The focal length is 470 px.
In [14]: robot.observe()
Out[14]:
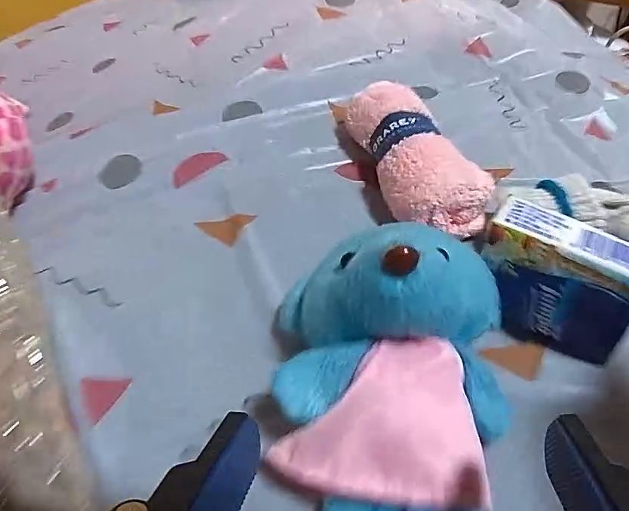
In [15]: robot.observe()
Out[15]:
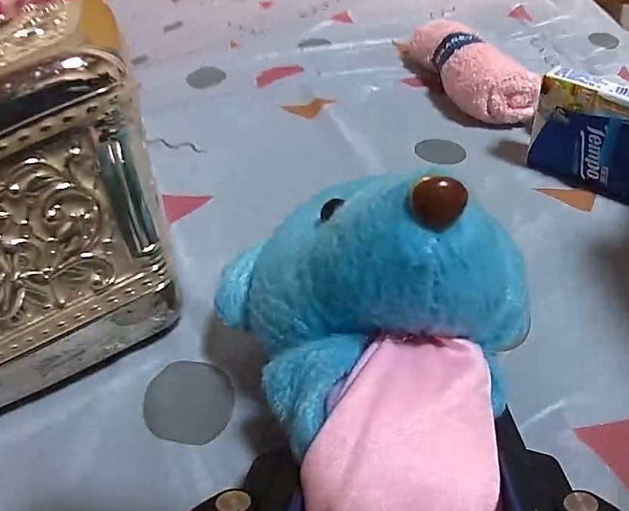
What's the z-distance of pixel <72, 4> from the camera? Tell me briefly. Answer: 0.149 metres.
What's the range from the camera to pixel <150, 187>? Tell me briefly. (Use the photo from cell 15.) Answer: It's about 0.129 metres away.
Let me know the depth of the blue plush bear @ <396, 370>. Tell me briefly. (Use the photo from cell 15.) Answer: Roughly 0.095 metres from the viewpoint.
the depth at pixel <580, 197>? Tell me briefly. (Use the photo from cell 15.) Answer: Around 0.196 metres.
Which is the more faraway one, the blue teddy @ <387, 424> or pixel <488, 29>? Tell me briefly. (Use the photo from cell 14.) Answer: Pixel <488, 29> is more distant.
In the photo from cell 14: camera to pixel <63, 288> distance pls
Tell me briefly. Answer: Pixel <63, 288> sits about 0.228 metres away.
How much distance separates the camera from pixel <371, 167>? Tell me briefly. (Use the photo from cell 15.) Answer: I'd say 0.223 metres.
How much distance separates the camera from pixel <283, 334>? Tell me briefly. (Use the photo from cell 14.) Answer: The camera is 0.201 metres from pixel <283, 334>.
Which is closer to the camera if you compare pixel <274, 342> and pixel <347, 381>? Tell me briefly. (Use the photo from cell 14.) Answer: Pixel <347, 381> is nearer the lens.
